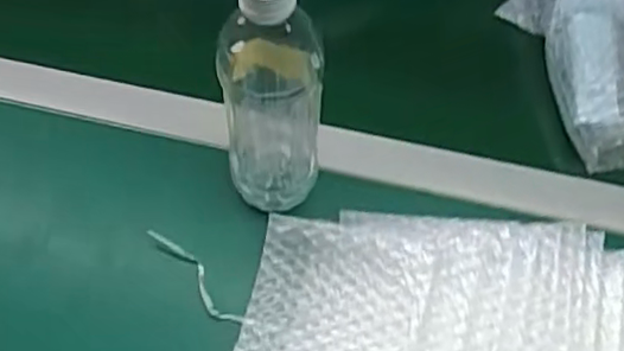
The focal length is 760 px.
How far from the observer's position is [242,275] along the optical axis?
0.60 m

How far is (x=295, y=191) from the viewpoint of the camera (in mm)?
567

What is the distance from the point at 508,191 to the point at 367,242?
0.15m

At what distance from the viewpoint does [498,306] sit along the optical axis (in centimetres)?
48.4

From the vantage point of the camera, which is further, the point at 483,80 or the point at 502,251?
the point at 483,80

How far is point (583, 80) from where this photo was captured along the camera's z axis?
0.61 m

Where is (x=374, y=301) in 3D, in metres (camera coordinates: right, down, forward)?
(0.040, 0.083, 0.502)

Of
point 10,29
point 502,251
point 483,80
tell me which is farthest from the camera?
point 10,29

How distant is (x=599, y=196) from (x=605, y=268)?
4.72 inches

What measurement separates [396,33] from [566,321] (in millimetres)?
559

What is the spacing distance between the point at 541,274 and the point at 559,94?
189 mm

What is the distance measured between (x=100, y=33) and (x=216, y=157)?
76.3 centimetres

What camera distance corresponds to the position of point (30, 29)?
1.27 meters

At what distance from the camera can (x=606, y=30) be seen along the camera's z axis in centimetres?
62.1

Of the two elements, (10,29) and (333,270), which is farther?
(10,29)

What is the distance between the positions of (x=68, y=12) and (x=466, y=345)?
3.143ft

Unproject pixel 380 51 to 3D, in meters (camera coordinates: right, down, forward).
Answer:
(0.086, -0.158, 0.989)

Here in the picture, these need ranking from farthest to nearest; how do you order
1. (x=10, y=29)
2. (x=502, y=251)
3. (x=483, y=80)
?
(x=10, y=29) > (x=483, y=80) > (x=502, y=251)

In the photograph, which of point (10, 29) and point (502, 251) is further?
point (10, 29)

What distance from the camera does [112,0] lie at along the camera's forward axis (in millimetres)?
1185

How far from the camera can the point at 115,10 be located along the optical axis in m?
1.21

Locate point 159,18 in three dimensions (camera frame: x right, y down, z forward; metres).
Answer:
(-0.254, -0.261, 1.258)

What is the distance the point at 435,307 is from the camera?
1.616ft
